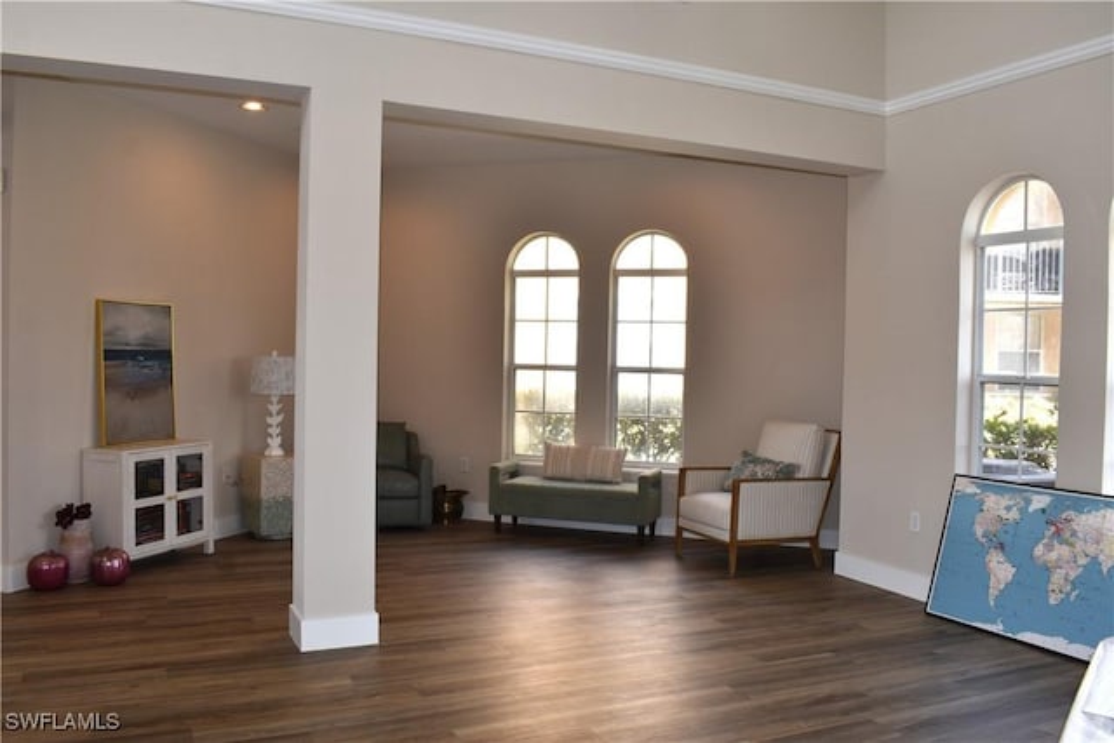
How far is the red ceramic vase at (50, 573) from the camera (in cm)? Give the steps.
Opposite edges: (26, 570), (68, 570)
True span ≈ 23.4 cm
Span in the image = 68 - 26 = 42 px
Focal length ≈ 940 px
Distance = focal length × true span / span in the image = 940 × 23.4 / 42 = 523.7 cm
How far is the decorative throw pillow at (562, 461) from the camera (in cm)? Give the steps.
Opposite edges: (543, 461), (587, 461)
True span ≈ 34.7 cm
Span in the image = 587 - 543 = 44 px
Distance = focal length × true span / span in the image = 940 × 34.7 / 44 = 741.3 cm
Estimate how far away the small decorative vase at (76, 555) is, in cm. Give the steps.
Opposite edges: (75, 520), (78, 583)
True span ≈ 36.5 cm
Span in the image = √((78 - 75)² + (583 - 520)²) = 63 px
Distance = focal length × true span / span in the image = 940 × 36.5 / 63 = 544.6 cm
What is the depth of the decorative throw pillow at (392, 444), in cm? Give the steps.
Opposite edges: (392, 421), (392, 467)
True span ≈ 37.2 cm
Span in the image = 467 - 421 = 46 px
Distance = focal length × true span / span in the image = 940 × 37.2 / 46 = 760.2 cm
